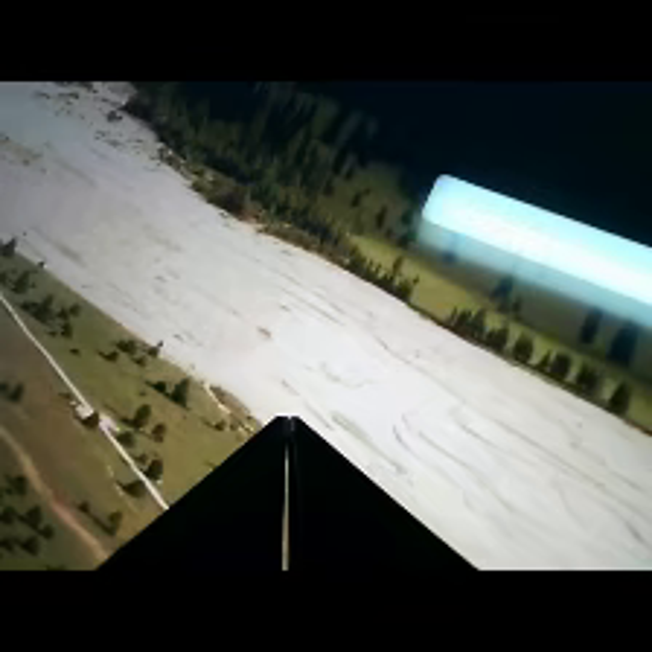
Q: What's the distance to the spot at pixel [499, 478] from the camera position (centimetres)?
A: Measured from the camera, the spot at pixel [499, 478] is 23.9 centimetres away.
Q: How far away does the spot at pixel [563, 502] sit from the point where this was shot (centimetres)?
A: The distance from the camera to the spot at pixel [563, 502] is 23.4 centimetres.
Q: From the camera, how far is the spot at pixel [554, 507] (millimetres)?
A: In this image, the depth of the spot at pixel [554, 507] is roughly 233 millimetres.
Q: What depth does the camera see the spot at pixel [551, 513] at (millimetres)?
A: In camera coordinates, the spot at pixel [551, 513] has a depth of 233 millimetres.
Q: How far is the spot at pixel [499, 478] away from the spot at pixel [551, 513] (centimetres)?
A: distance from the spot at pixel [499, 478] to the spot at pixel [551, 513] is roughly 2.1 centimetres
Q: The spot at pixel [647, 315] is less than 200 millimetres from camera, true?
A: No
